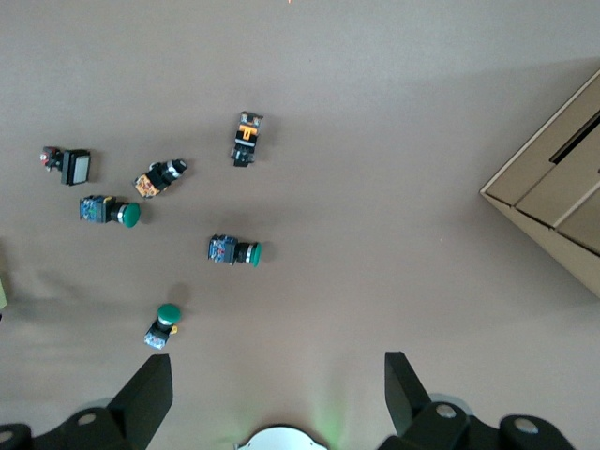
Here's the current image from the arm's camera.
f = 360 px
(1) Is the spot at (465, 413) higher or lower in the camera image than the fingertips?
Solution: lower
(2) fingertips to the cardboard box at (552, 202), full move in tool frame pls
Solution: right by 30.0 centimetres, up by 5.7 centimetres and forward by 25.4 centimetres
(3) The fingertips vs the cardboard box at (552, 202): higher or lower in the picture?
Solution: lower
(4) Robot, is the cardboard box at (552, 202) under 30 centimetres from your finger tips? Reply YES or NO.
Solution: NO
